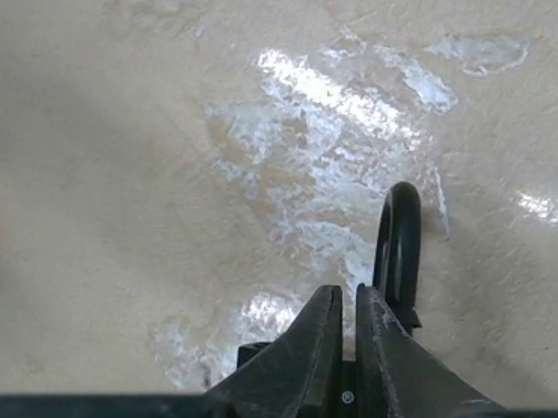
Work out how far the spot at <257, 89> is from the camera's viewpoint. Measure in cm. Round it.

22cm.

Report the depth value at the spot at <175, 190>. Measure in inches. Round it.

9in.

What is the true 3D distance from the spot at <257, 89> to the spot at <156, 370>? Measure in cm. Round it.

11cm.

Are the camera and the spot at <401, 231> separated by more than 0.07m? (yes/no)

Yes.

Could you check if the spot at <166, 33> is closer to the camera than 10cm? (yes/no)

No.

